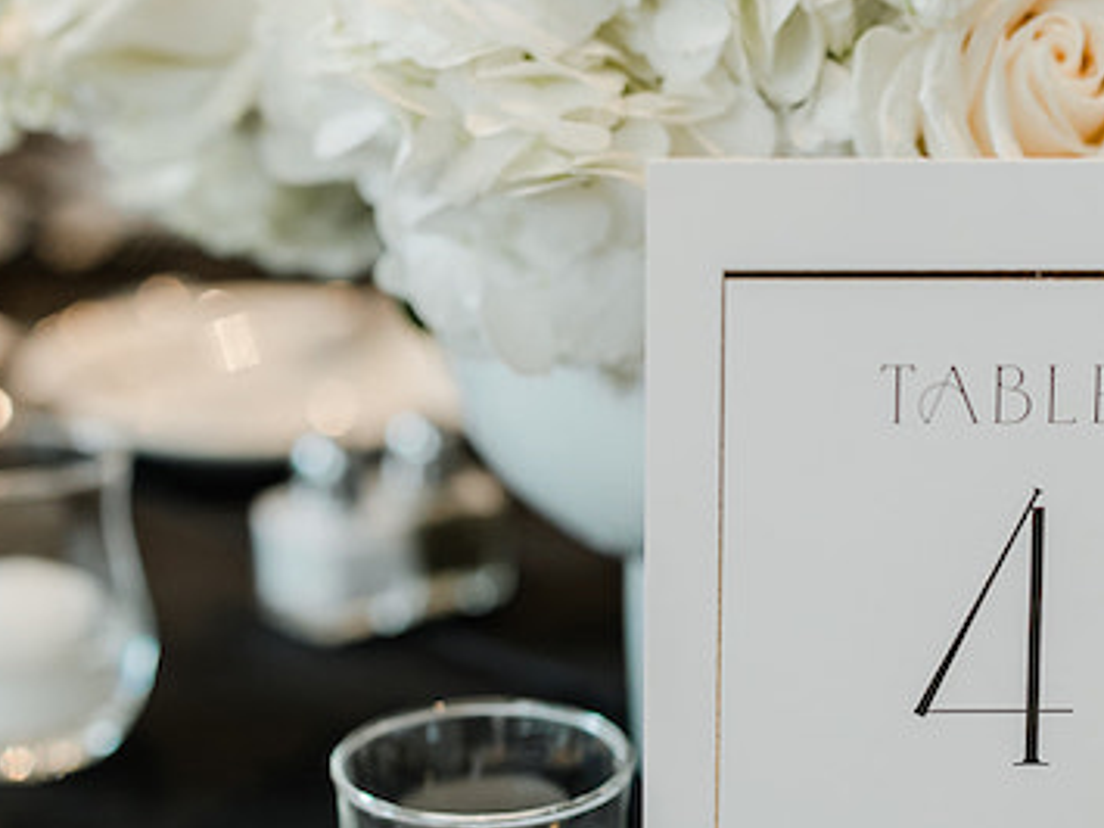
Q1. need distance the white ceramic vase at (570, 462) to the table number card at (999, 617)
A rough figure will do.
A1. About 17 centimetres

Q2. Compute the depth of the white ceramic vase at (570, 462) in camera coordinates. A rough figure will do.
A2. About 93 centimetres

